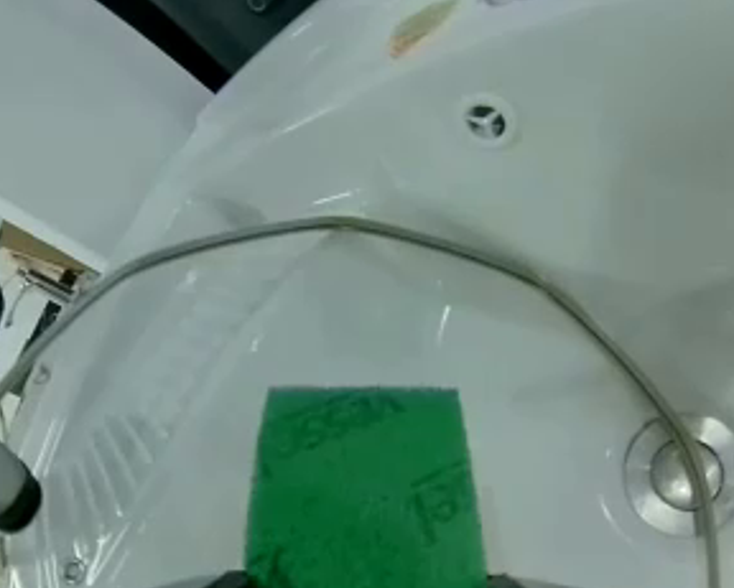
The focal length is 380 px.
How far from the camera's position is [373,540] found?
0.082 meters

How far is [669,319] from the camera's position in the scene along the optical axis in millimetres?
163

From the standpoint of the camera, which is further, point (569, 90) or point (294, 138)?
point (294, 138)

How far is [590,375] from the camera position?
18.6 cm

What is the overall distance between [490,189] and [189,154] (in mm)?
325

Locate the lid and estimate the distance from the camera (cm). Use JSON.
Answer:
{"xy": [235, 337], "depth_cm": 24.7}

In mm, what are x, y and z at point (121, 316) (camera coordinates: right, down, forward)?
(-222, 12, 317)

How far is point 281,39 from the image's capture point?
0.290 m

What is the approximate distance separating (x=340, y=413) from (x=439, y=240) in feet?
0.499

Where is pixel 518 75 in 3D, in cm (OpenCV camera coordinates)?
(5.6, -8.6, 13.9)

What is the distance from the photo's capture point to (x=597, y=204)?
159 millimetres

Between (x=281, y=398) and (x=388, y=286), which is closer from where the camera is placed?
(x=281, y=398)

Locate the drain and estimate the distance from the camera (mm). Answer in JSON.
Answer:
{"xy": [681, 467], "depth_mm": 140}

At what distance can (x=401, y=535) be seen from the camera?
0.082m

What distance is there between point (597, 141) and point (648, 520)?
17.0cm

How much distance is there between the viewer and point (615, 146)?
0.137 meters

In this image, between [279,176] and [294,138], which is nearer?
[294,138]

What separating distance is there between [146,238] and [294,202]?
165 millimetres

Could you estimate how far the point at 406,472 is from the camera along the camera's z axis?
92 mm
